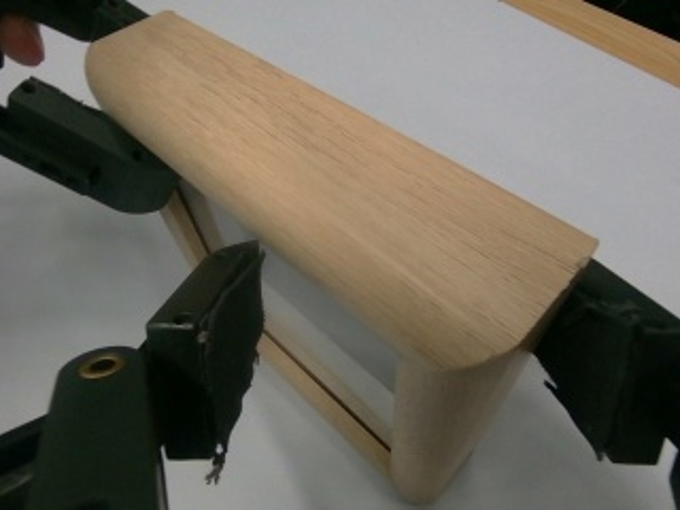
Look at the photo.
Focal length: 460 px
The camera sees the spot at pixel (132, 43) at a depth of 120 mm.
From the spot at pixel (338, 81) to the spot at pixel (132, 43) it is 212 mm.
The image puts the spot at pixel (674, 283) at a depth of 201 mm.
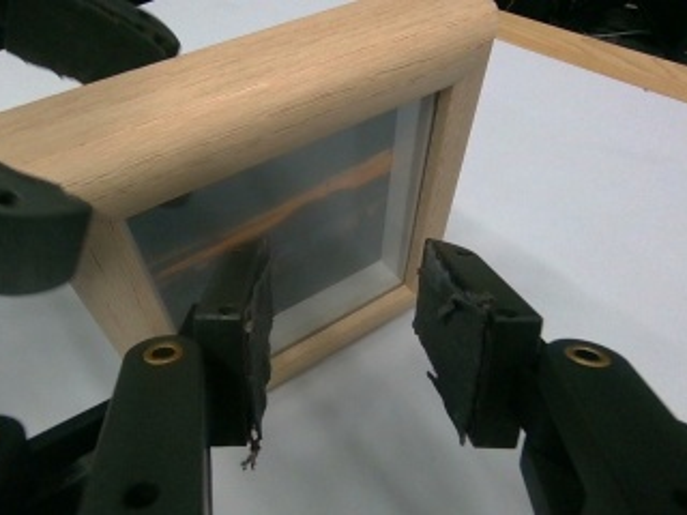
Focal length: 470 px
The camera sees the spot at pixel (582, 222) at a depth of 240 mm.
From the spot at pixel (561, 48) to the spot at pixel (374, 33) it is 362 mm.
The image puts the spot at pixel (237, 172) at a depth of 102 mm.
